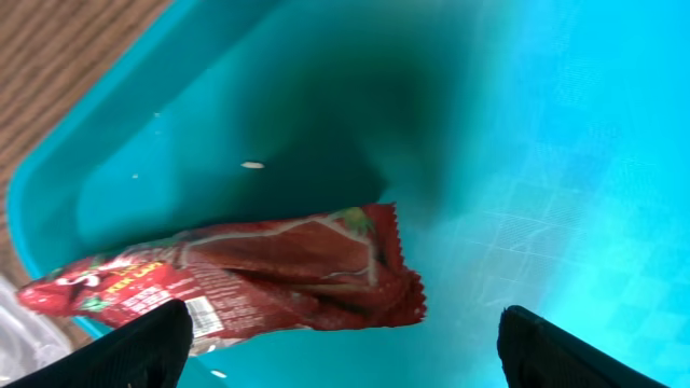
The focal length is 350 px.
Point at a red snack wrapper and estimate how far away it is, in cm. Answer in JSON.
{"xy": [264, 276], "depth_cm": 10.9}
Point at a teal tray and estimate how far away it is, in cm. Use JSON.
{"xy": [490, 112], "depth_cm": 10.9}
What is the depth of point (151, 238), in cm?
14.6
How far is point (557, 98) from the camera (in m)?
0.105
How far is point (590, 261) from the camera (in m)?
0.125
